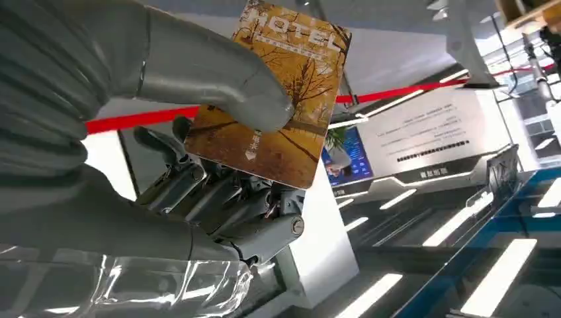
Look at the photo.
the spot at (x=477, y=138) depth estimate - 532 cm.
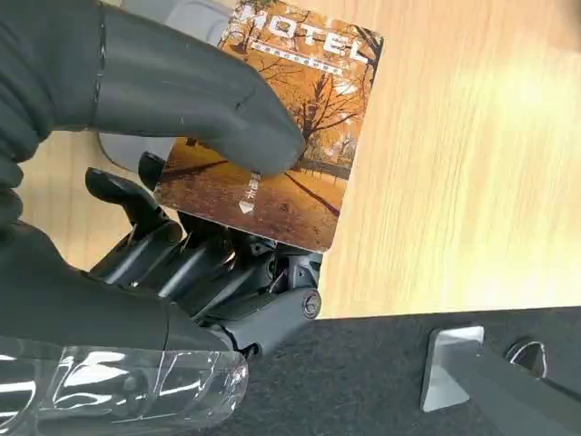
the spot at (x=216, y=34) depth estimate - 19 cm.
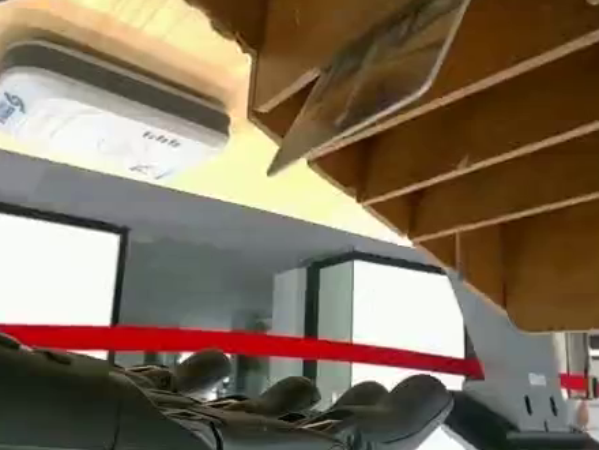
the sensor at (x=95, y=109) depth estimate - 31 cm.
